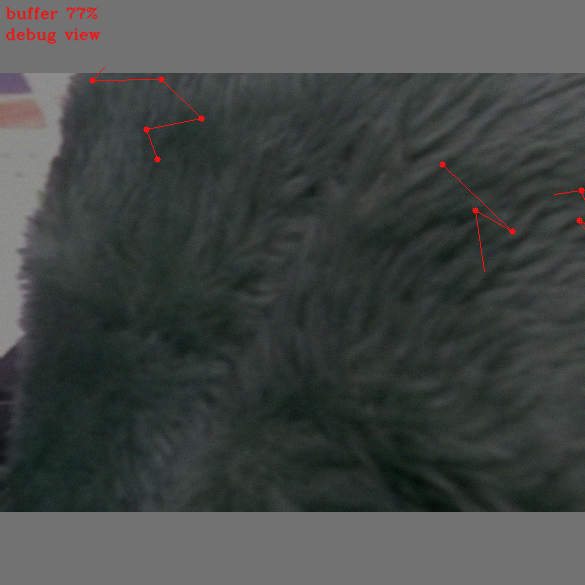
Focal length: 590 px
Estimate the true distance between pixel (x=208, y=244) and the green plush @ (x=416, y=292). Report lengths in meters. 0.023
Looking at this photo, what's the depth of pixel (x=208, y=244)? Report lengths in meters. 0.065
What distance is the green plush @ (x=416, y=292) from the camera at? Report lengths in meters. 0.059
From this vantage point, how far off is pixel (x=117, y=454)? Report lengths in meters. 0.064
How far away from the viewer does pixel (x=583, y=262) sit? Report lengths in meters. 0.056
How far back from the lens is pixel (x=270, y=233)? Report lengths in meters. 0.063
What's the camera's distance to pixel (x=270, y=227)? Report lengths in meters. 0.063
